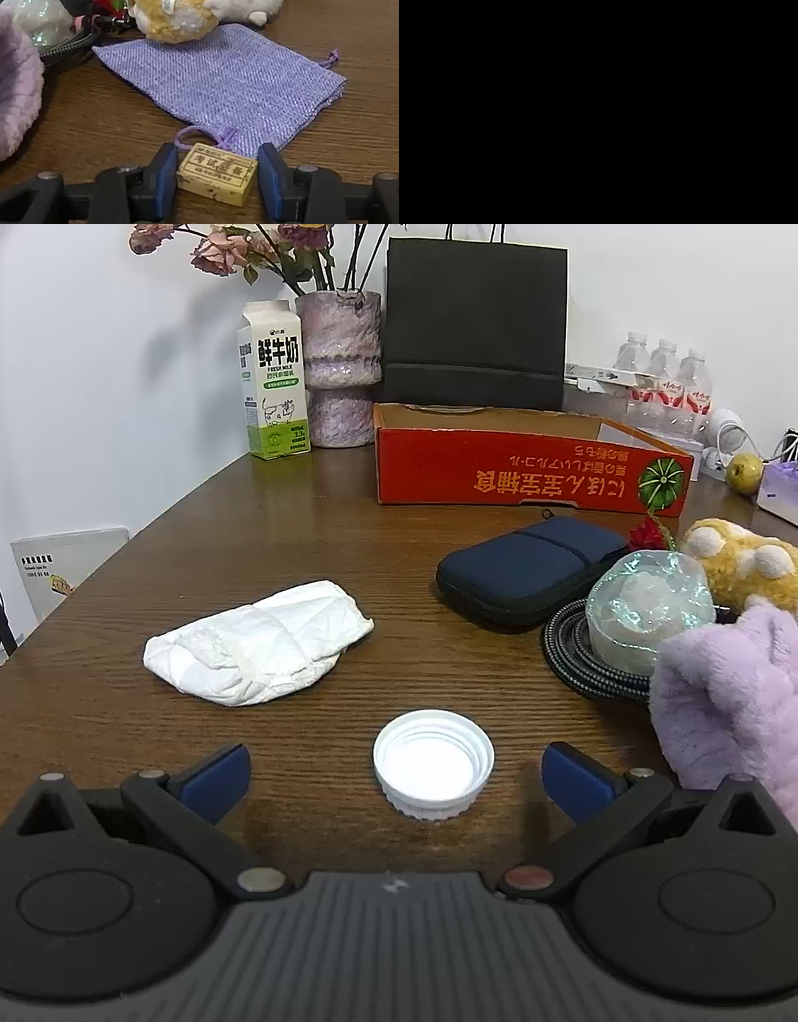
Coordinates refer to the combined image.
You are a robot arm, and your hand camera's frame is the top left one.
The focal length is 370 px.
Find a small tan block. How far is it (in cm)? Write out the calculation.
Pixel: (217, 179)
Edge pixels: (207, 198), (223, 149)
Size in the image = √((223 − 207)² + (198 − 149)²) = 52 px
True size ≈ 2.3 cm
Distance = focal length × true size / size in the image = 370 × 2.3 / 52 = 16.4 cm
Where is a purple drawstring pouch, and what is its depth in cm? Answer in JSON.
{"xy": [222, 79], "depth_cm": 22.2}
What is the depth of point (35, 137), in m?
0.189
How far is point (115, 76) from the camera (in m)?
0.241
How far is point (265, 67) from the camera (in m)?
0.230
